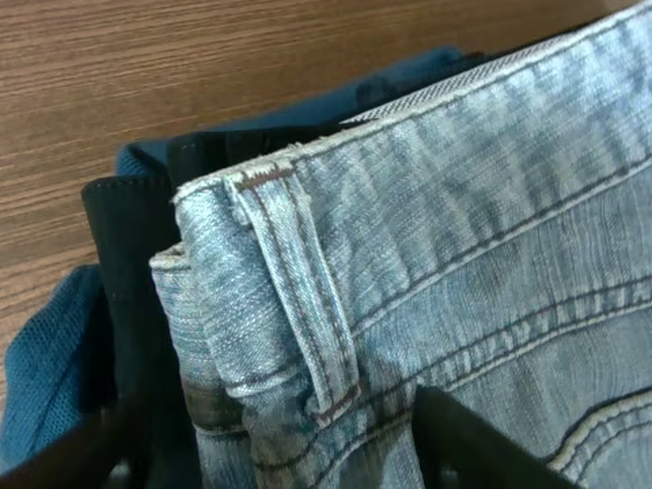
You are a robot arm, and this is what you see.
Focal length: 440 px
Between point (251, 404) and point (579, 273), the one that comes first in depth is point (251, 404).
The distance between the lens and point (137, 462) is 8.1 cm.
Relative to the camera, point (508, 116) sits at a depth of 11.1 cm.
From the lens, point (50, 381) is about 10.6 cm away.
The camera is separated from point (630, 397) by 12.6 cm.
